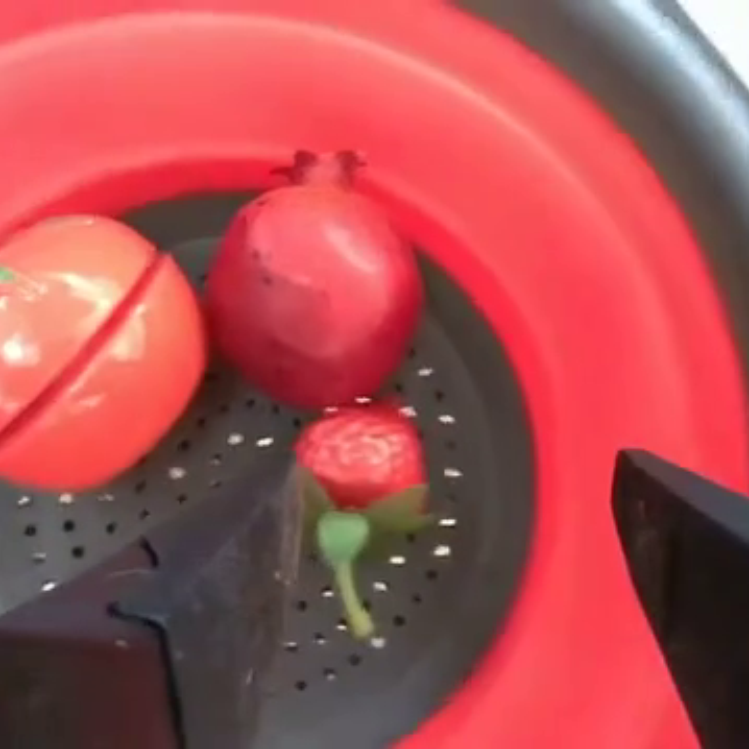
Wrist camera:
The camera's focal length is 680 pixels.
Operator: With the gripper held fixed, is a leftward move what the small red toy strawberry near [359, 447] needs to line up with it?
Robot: No.
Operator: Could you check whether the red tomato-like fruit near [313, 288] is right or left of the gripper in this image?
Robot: Left.
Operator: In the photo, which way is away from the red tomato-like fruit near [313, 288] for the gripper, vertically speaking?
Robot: Down.
